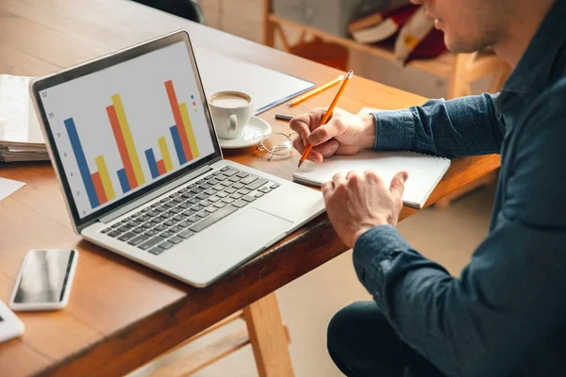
> Which is closer to the camera if you compare the white smartphone at pixel [44, 280] and the orange pencil at pixel [327, 114]? Format: JSON
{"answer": "white smartphone"}
> distance from camera to the laptop keyboard at pixel [190, 209] (m)? Format: JSON
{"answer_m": 1.46}
> Tell me how far into the scene the blank notebook page at pixel [385, 168] sits, measured from the camera. (Unit: m) Format: JSON
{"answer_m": 1.57}
> Along the viewing direction, how far away is point [544, 70] (m)? Format: JSON
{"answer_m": 1.32}
> Report the depth value at the laptop at pixel [160, 166]. (Unit: m) Format: JSON
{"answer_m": 1.50}
> Point [551, 28] — depth (m)? Format: JSON
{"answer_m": 1.32}
> Report the depth value at point [397, 309]. (Unit: m) Format: JSON
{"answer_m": 1.33}
